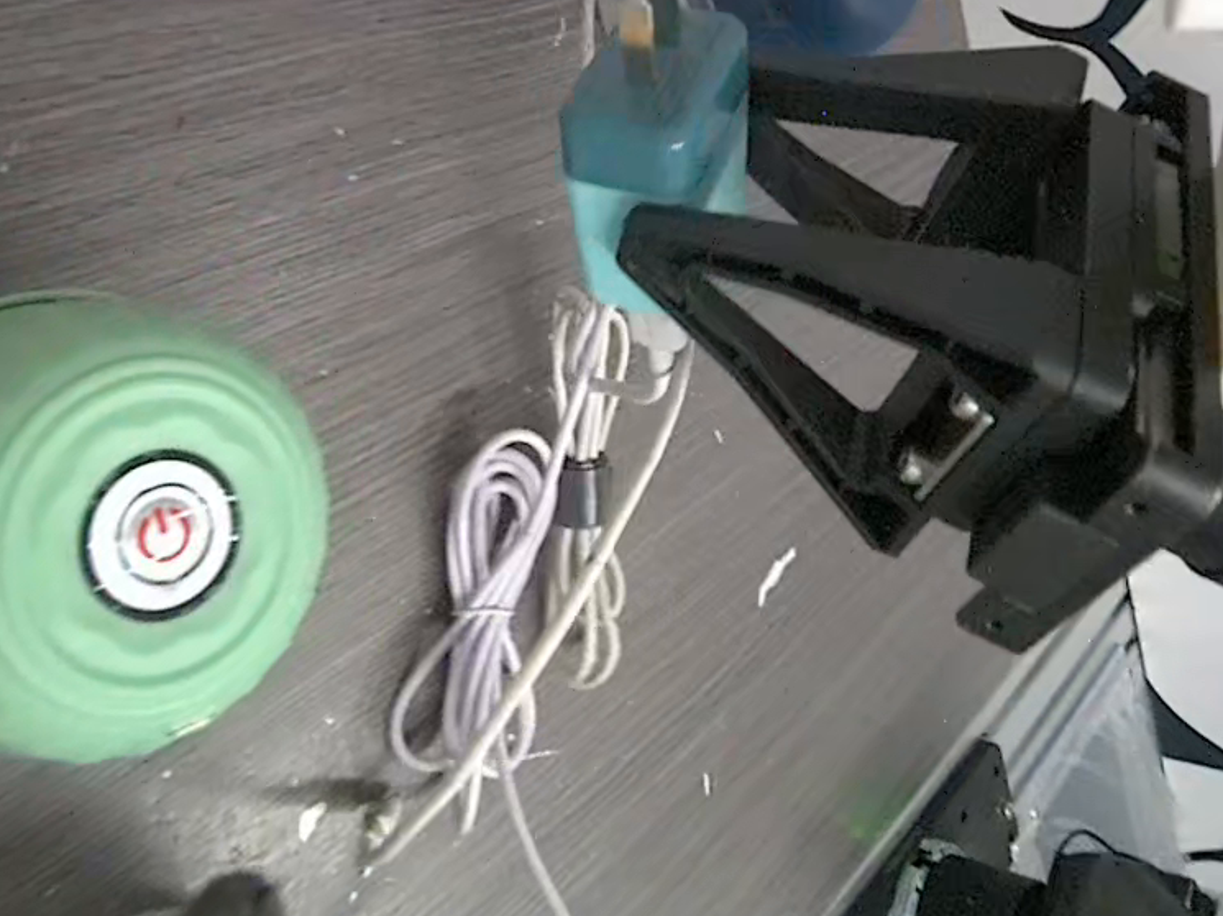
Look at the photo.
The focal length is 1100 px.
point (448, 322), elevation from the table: 0 centimeters
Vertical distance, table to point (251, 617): 11 centimeters
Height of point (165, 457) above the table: 11 centimeters
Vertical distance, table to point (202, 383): 11 centimeters
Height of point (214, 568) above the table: 11 centimeters
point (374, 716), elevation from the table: 0 centimeters
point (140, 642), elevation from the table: 11 centimeters
